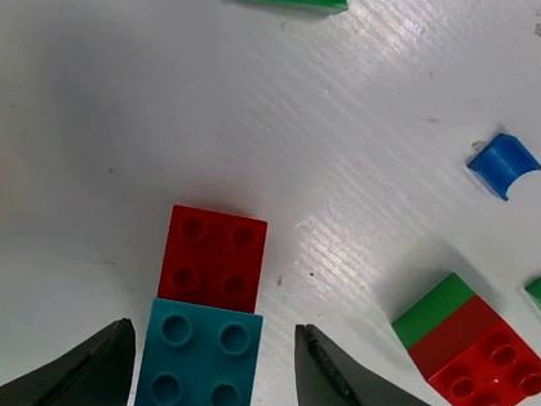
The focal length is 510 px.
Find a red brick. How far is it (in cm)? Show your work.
Position in the image: (212, 257)
Endpoints: (166, 250), (261, 267)
Apparent size = √((261 - 166)² + (267 - 250)²) = 97 px
Physical size ≈ 3.1 cm
Depth = focal length × physical size / apparent size = 510 × 3.1 / 97 = 16.3 cm
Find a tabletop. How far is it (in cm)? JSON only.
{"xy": [403, 89], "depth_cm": 16.6}
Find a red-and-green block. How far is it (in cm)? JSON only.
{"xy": [474, 349], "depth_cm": 16.2}
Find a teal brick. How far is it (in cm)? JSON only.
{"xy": [199, 365], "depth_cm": 13.9}
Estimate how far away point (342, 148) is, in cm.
17.3
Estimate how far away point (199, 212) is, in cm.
16.2
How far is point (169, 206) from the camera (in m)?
0.180
